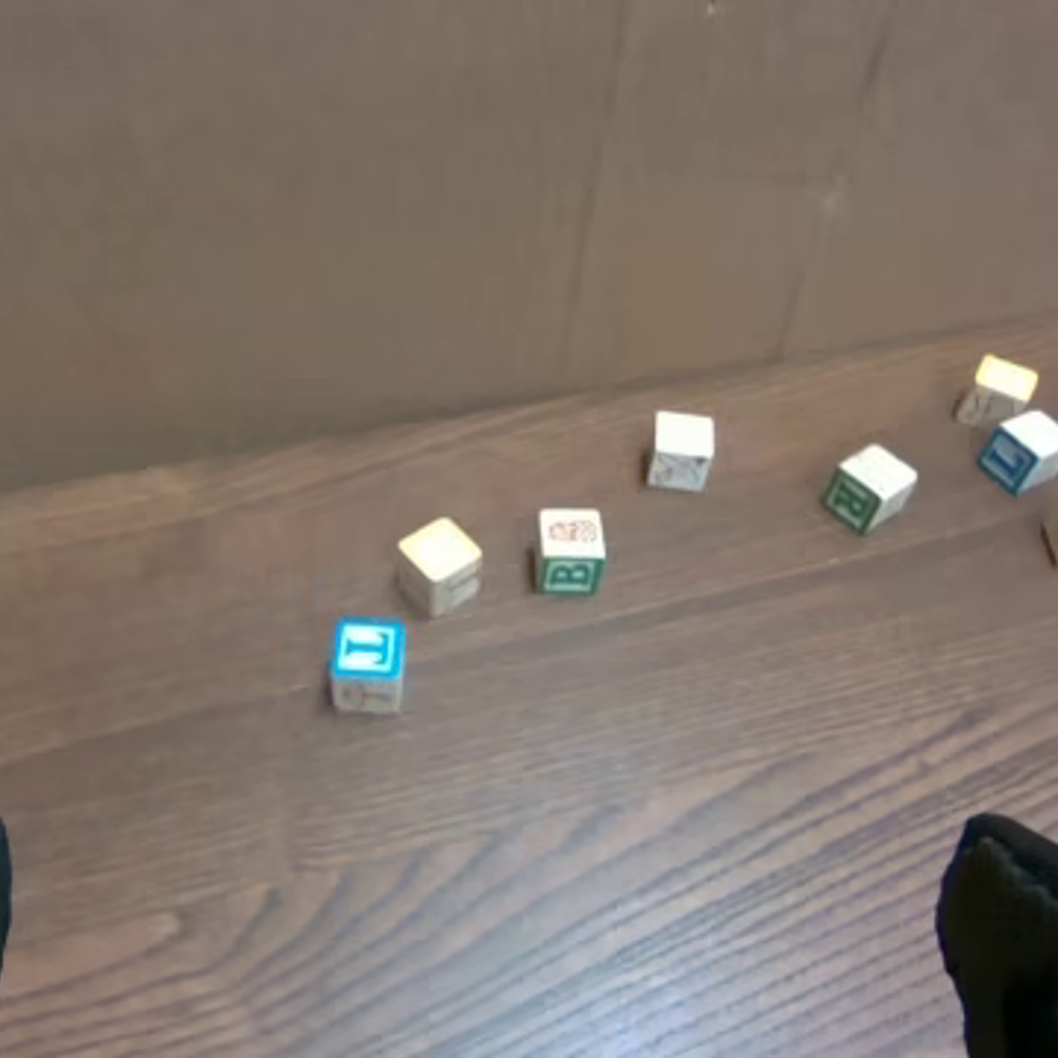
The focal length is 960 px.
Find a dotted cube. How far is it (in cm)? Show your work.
Position in the image: (365, 645)
Endpoints: (367, 618), (367, 712)
Size in pixels = 712 - 618 = 94 px
True size ~ 4.2 cm
Depth = focal length * true size / size in pixels = 960 * 4.2 / 94 = 42.9 cm
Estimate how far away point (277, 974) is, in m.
0.359
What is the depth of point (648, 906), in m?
0.377
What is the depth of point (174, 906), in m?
0.375
